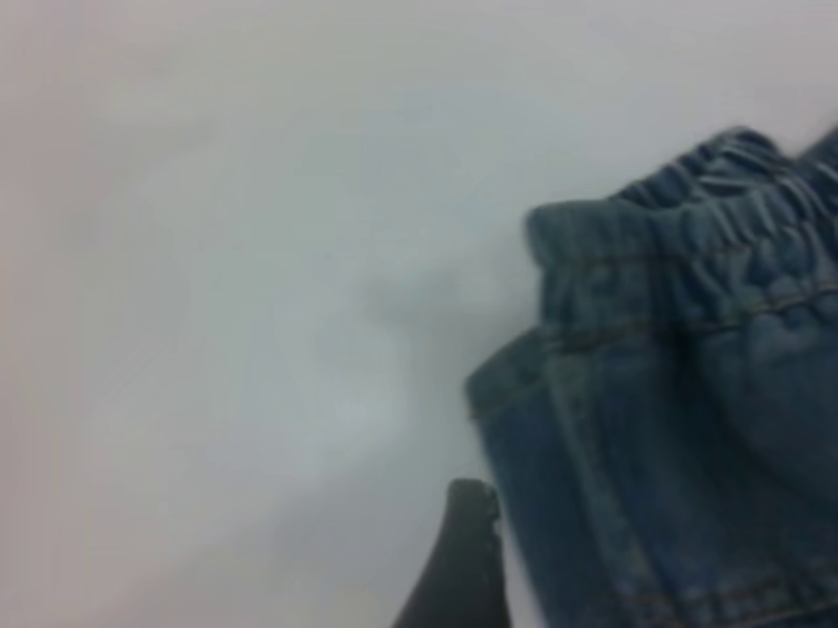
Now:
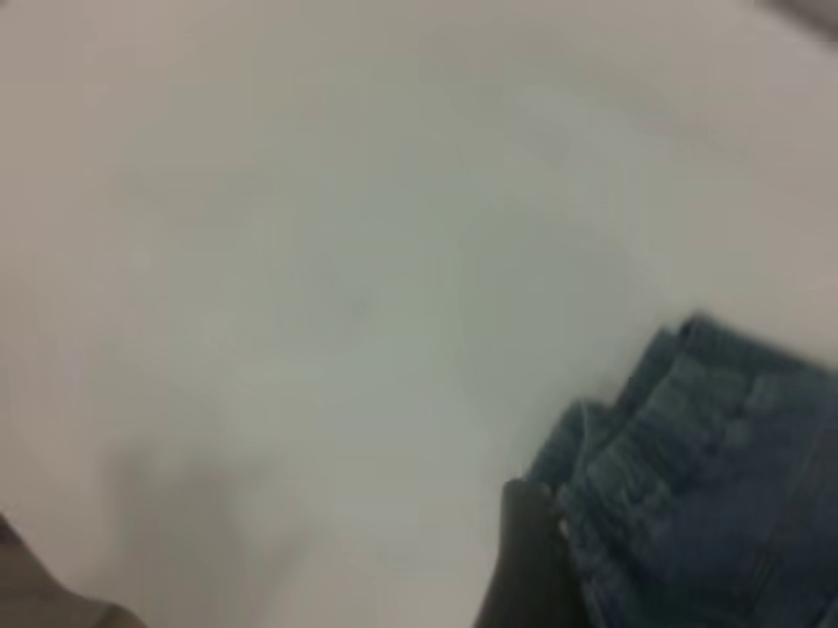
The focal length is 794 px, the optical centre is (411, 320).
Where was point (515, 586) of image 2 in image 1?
on the gripper
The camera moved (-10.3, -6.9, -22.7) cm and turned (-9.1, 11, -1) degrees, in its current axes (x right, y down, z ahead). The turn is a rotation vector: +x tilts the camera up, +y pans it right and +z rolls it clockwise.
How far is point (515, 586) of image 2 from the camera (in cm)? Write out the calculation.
Same point in image 1: it moves with the camera, so can't triangulate
Depth ≈ 9.2 cm
